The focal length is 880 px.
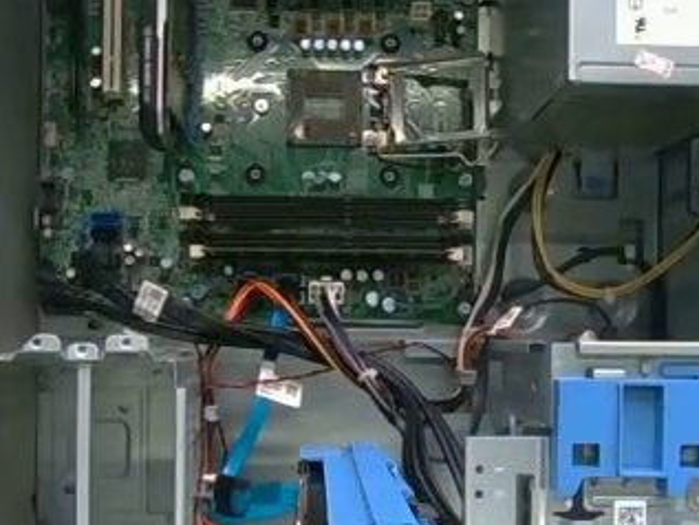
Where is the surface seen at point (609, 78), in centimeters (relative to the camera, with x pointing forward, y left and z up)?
(36.6, -10.5, 7.4)

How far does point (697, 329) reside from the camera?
0.442m

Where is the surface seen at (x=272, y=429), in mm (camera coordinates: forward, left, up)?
(498, 45, -96)

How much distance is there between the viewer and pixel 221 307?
486 millimetres

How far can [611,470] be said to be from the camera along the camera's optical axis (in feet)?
1.112

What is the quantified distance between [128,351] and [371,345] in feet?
0.601

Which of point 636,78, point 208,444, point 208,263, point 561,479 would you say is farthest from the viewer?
point 208,263

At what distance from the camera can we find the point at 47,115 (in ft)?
1.597

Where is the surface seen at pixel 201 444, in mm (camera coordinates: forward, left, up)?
(423, 73, -90)

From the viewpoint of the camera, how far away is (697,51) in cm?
36.8

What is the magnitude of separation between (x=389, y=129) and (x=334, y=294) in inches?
3.97

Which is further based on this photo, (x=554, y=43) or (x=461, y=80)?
(x=461, y=80)

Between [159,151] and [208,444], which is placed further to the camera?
[159,151]

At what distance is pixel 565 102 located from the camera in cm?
39.2

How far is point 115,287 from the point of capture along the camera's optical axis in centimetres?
42.1

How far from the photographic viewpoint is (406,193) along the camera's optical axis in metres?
0.499

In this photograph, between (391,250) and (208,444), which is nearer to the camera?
(208,444)

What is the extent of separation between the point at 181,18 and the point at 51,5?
90 mm

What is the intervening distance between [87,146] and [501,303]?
0.248 m

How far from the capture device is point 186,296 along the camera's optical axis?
19.09 inches

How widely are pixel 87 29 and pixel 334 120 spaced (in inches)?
5.73

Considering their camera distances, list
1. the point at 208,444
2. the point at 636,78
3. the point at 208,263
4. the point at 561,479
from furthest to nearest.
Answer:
the point at 208,263 > the point at 208,444 > the point at 636,78 > the point at 561,479

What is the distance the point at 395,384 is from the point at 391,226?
0.100 metres
